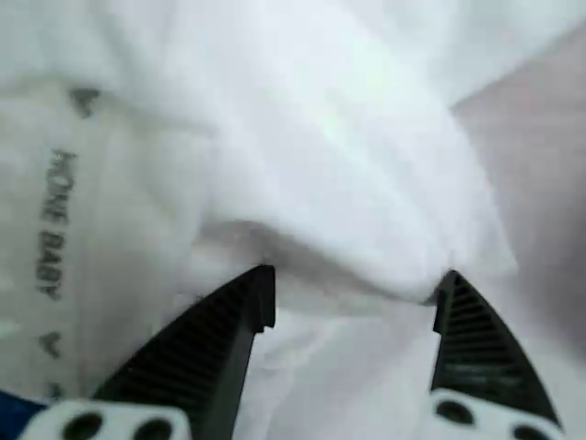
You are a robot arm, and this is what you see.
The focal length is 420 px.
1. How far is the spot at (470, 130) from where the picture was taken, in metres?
The spot at (470, 130) is at a depth of 0.113 m.
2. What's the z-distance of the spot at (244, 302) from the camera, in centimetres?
Along the camera's viewing axis, the spot at (244, 302) is 12.5 cm out.
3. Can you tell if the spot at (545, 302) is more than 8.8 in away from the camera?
Nope
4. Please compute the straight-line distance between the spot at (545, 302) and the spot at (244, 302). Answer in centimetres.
Measured point to point, the spot at (545, 302) and the spot at (244, 302) are 8.8 cm apart.
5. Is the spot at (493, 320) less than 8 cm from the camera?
Nope
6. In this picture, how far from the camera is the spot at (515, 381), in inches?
From the viewpoint of this photo, the spot at (515, 381) is 3.8 in away.
